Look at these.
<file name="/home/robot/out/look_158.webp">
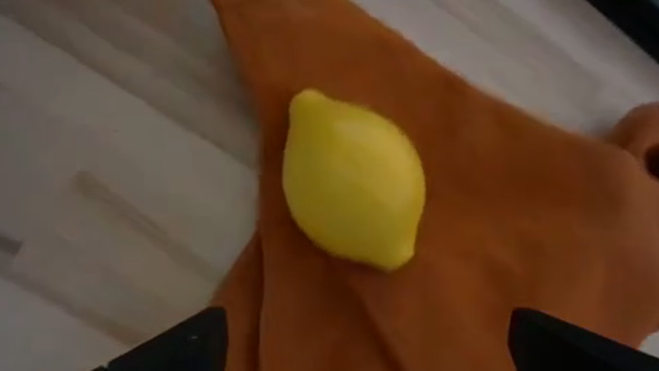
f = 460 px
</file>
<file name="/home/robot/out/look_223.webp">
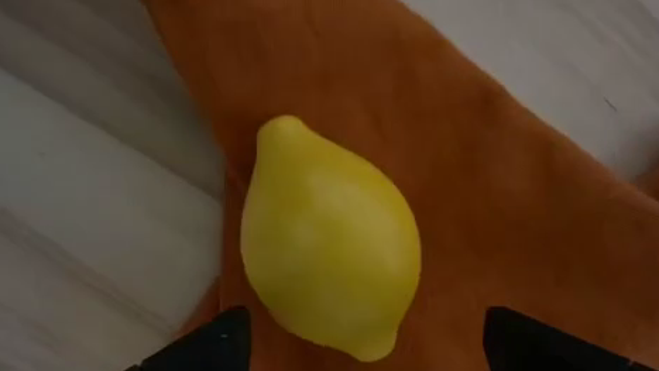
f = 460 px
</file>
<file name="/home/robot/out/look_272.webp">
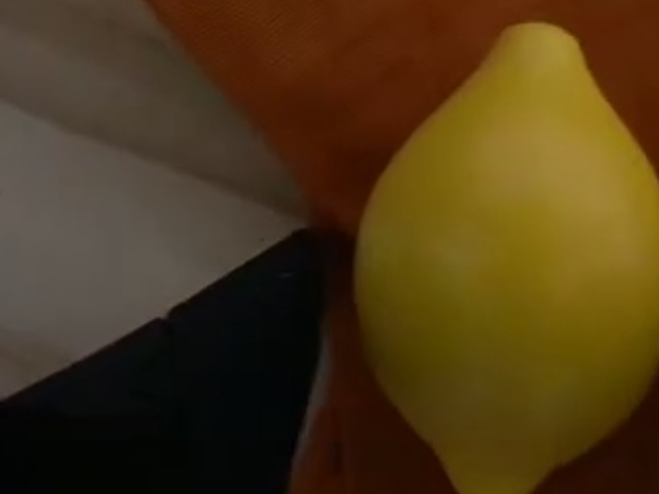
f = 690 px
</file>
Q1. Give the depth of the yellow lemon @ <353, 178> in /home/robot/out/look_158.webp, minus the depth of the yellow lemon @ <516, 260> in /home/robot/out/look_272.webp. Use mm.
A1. 54 mm

